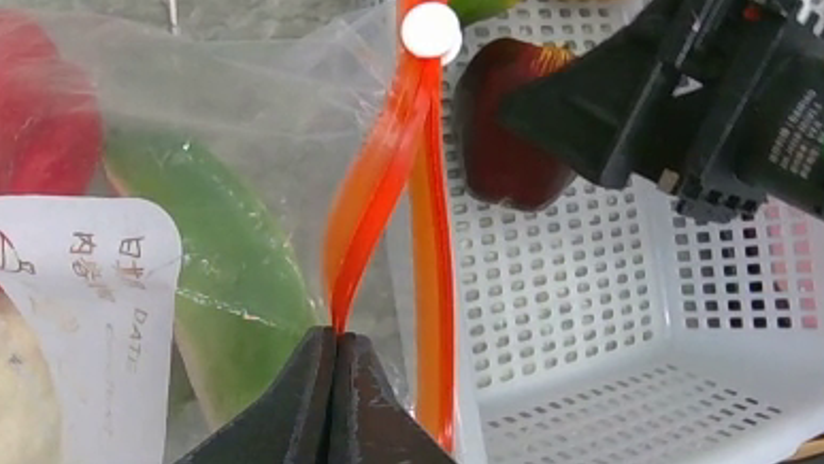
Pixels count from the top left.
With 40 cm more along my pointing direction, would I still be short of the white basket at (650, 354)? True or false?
False
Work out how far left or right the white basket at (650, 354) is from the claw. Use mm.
Right by 171 mm
